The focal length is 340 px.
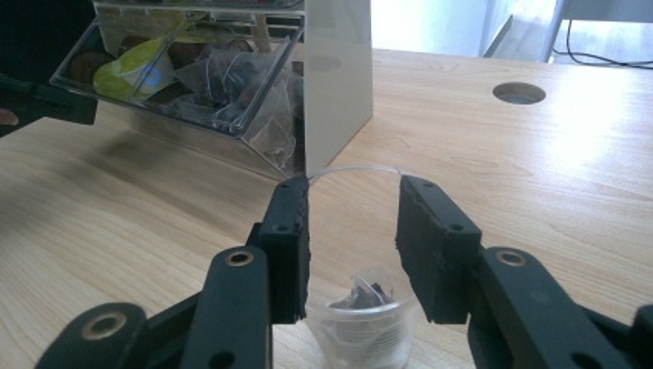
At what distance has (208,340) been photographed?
0.165ft

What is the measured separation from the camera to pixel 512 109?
13.00 inches

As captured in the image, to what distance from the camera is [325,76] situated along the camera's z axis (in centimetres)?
25.4

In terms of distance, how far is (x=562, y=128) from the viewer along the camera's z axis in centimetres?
29.8

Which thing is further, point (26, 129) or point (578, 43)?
point (578, 43)

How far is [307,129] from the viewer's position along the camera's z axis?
0.253 metres

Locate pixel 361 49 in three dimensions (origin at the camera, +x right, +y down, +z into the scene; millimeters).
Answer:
(31, -118, 293)

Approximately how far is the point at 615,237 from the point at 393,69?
0.986ft

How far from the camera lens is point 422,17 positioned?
5.402ft

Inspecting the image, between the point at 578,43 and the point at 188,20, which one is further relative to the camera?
the point at 578,43

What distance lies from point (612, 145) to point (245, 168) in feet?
1.026

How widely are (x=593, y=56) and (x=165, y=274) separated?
2162mm

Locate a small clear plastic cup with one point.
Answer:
[362,323]

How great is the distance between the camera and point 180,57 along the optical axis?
29.7cm

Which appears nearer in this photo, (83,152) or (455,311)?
(455,311)

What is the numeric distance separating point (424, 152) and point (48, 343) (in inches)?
11.80

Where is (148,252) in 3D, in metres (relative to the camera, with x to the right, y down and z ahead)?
(-0.132, 0.051, 0.247)

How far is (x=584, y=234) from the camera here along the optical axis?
0.705 feet
